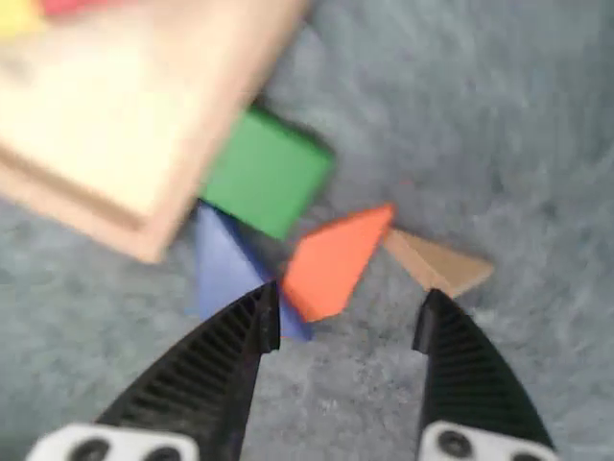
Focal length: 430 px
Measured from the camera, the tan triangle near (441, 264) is 0.16 m away.
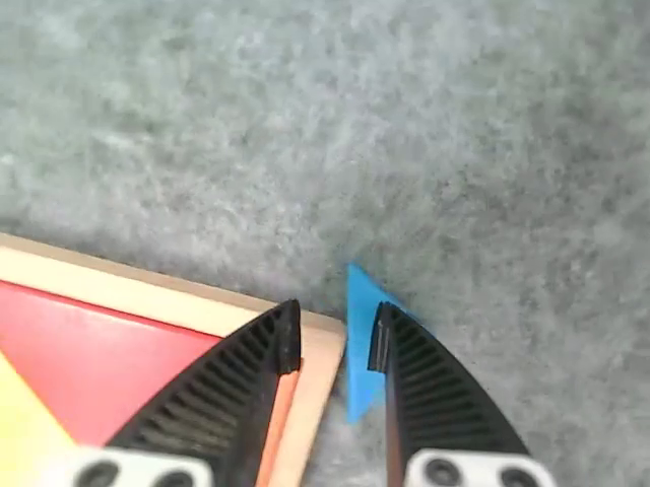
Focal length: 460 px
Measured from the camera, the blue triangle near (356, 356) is 0.13 m away.
